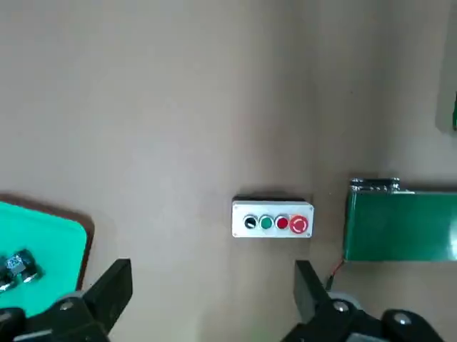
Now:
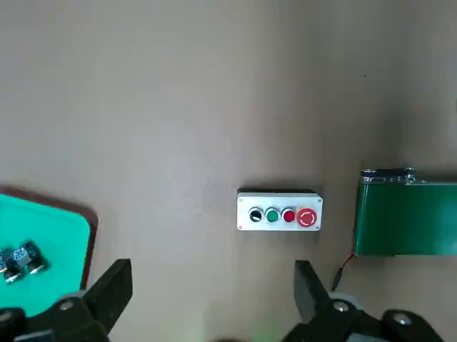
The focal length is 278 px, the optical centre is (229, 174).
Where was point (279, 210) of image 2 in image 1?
[273, 217]
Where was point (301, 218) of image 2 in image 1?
[294, 225]
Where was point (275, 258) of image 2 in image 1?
[269, 265]
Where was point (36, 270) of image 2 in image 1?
[30, 278]
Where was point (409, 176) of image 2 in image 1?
[394, 186]
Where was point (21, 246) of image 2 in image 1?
[16, 254]
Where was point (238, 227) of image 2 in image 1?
[233, 234]
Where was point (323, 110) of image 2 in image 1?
[314, 122]
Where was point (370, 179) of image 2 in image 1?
[358, 188]
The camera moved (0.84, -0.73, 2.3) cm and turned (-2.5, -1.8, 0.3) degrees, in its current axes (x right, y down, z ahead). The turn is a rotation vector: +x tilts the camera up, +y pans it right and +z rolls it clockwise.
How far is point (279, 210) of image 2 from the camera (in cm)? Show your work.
Same point in image 1: (273, 217)
Lens distortion: small
Corrected for the turn = (273, 217) rotated by (2.5, 1.8, -0.3) degrees = (282, 205)
Shift in y = 205 - 210 = -5 px, too small to triangulate
Depth by eye ≈ 55.4 cm
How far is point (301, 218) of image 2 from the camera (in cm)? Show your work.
Same point in image 1: (294, 225)
Lens distortion: small
Corrected for the turn = (294, 225) rotated by (2.5, 1.8, -0.3) degrees = (303, 213)
Shift in y = 213 - 218 = -5 px, too small to triangulate
Depth by eye ≈ 54.1 cm
